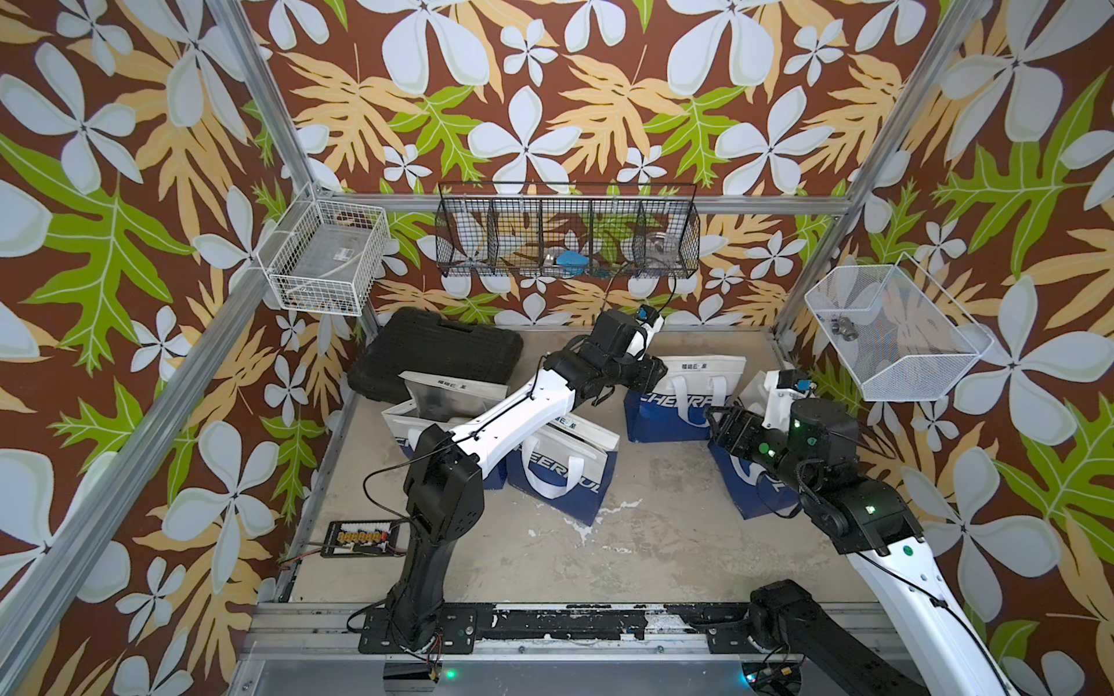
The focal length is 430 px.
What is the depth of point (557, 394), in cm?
58.7
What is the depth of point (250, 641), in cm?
74.6
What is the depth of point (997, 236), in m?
0.645
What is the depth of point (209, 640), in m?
0.666
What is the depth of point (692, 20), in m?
0.709
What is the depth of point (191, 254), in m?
0.634
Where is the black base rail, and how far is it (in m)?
(679, 627), 0.773 m
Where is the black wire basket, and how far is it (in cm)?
(505, 230), 99.7 cm
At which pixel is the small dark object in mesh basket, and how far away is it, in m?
(843, 326), 0.864 m
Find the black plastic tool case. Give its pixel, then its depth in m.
(412, 341), 1.122 m
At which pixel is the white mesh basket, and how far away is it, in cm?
(897, 336), 83.5 cm
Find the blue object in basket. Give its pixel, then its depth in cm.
(571, 261), 96.6 cm
